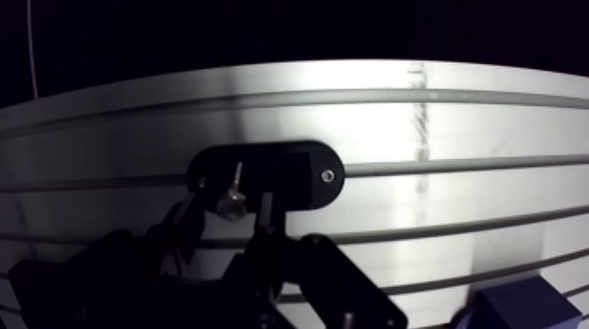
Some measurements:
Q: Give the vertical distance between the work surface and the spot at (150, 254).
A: 11.5 centimetres
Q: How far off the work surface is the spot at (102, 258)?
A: 12.1 centimetres
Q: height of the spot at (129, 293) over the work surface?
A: 14.2 centimetres
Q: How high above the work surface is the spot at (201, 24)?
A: 0.0 centimetres
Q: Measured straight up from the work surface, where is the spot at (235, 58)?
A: 0.0 centimetres
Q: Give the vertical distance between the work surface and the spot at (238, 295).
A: 13.7 centimetres
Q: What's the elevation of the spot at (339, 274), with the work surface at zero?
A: 12.1 centimetres
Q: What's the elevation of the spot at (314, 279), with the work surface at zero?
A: 11.4 centimetres
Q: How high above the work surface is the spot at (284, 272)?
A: 10.4 centimetres
